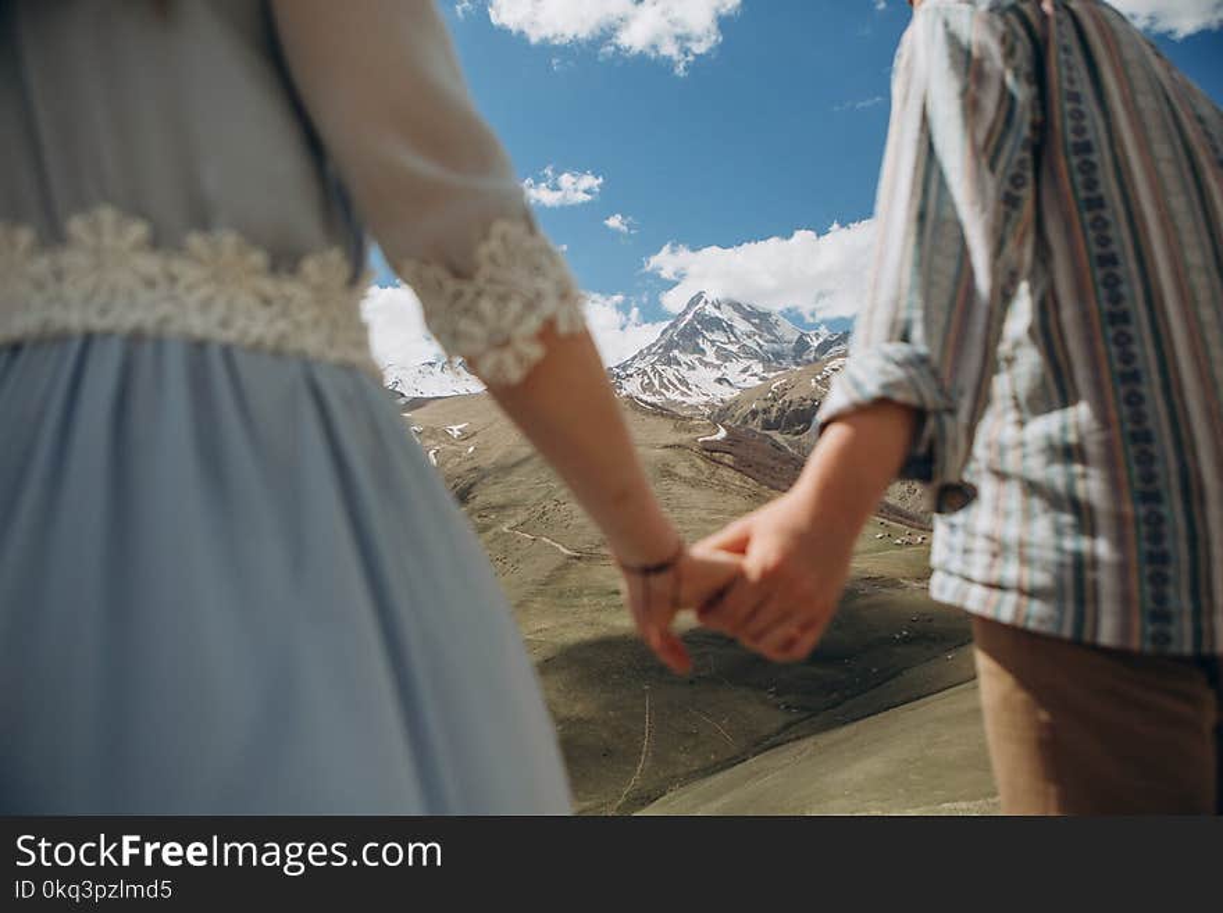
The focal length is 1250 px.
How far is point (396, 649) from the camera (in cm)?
98.0
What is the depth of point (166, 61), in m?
1.015
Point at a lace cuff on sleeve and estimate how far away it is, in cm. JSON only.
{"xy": [499, 302], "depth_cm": 105.8}
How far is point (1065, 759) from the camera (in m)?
1.284
